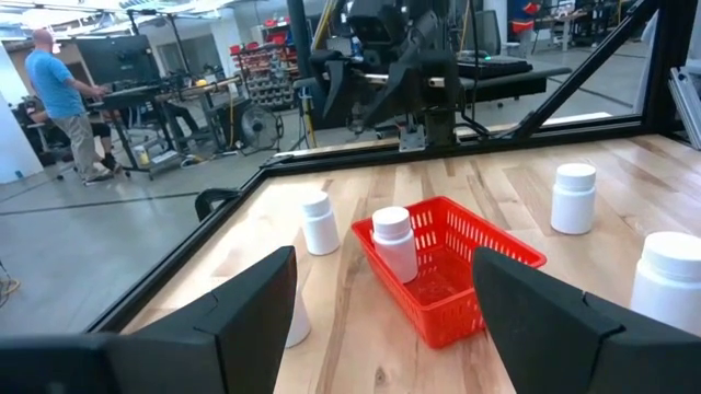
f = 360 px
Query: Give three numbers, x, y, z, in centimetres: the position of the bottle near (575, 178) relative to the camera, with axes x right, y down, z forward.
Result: (22.7, -2.2, 36.1)
